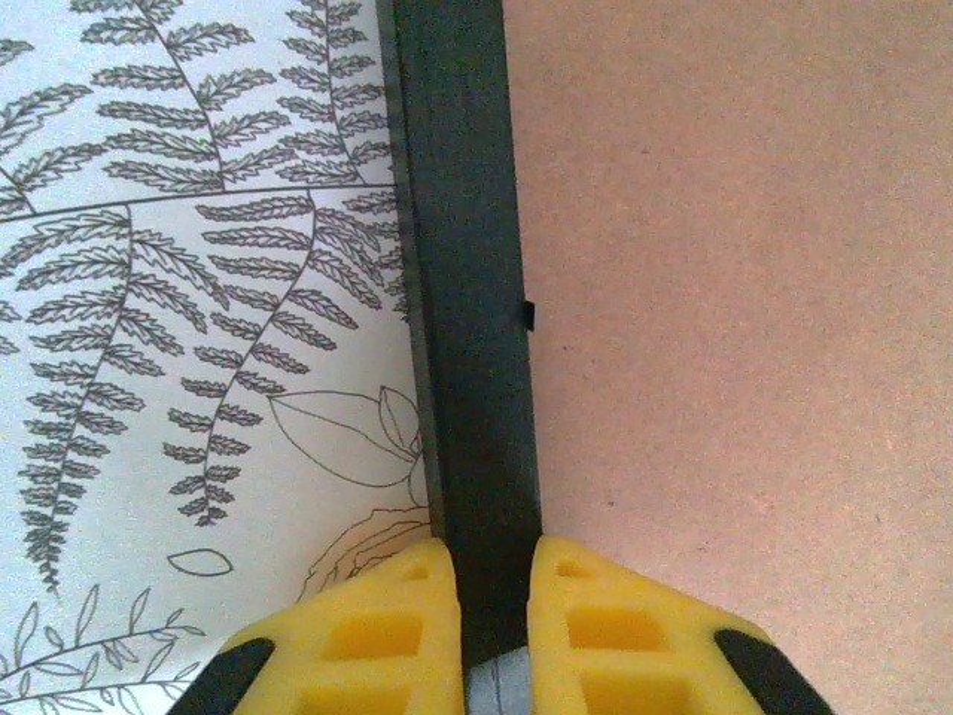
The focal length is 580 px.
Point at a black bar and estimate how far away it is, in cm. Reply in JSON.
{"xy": [444, 48], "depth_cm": 8.0}
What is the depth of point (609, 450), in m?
0.109
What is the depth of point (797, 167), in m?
0.114
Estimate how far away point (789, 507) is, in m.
0.123
